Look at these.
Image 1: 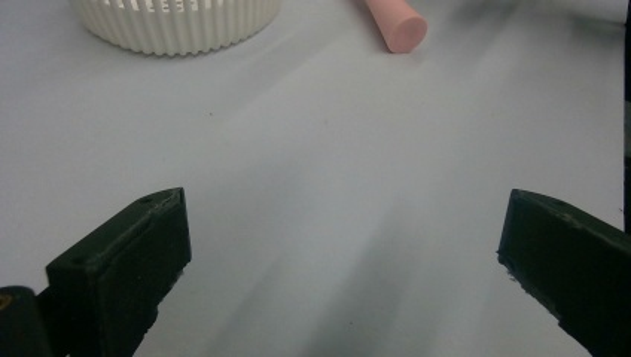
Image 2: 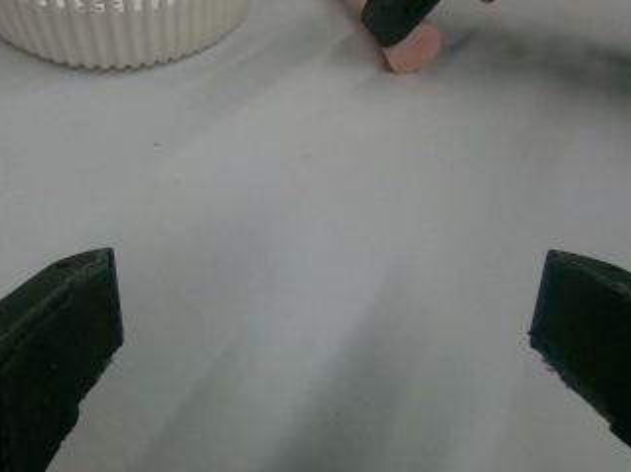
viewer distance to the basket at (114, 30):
18 cm
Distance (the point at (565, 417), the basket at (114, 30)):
23 cm
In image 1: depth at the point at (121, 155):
16 cm
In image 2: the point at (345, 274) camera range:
16 cm
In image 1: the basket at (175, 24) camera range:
19 cm
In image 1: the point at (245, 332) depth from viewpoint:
12 cm
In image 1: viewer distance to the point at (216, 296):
13 cm
